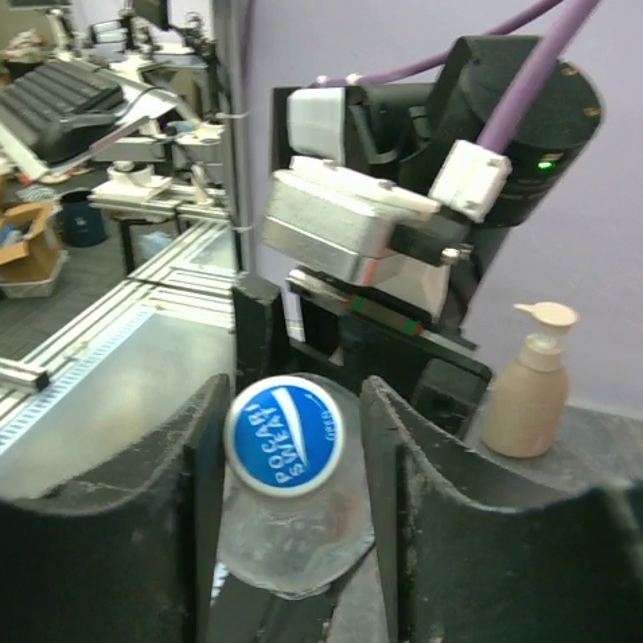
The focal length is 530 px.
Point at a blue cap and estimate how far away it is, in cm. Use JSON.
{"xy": [283, 424], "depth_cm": 13.2}
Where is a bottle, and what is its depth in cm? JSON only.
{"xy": [530, 390], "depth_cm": 61.5}
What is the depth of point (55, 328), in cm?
235.2
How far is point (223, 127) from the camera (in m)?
0.759
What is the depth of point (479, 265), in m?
0.253
